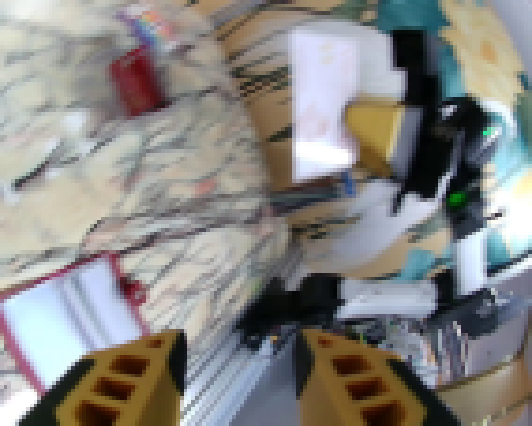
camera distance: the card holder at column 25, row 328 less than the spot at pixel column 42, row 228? Yes
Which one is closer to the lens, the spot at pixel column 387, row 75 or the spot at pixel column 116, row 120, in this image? The spot at pixel column 116, row 120, by the look of it.
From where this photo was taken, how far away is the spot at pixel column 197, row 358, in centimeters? I'd say 32.4 cm.
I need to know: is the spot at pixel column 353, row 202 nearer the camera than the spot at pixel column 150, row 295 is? No
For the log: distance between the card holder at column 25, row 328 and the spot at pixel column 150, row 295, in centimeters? Somewhere around 16.2 cm.
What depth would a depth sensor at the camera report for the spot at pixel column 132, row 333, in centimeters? Looks like 24.8 cm.
